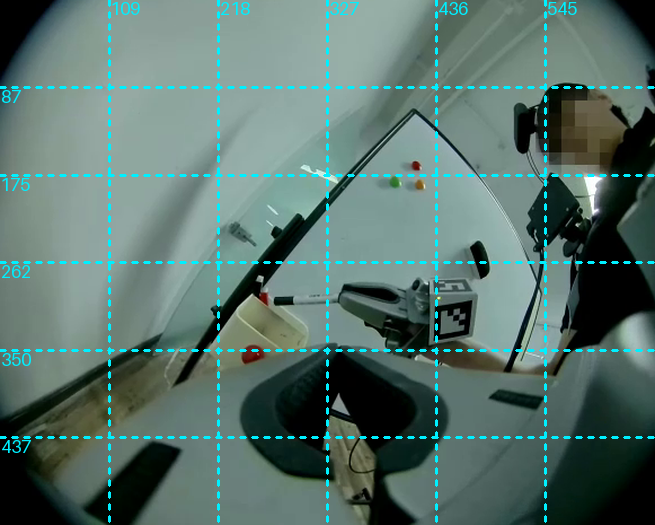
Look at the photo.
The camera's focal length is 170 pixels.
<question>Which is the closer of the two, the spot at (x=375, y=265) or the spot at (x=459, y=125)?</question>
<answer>spot at (x=375, y=265)</answer>
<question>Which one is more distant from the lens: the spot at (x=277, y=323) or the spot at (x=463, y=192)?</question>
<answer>spot at (x=463, y=192)</answer>
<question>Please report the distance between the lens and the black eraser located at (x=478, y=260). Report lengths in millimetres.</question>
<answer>382</answer>
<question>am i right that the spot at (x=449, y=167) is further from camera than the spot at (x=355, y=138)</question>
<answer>no</answer>
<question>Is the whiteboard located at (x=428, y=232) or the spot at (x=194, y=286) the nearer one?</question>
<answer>whiteboard located at (x=428, y=232)</answer>
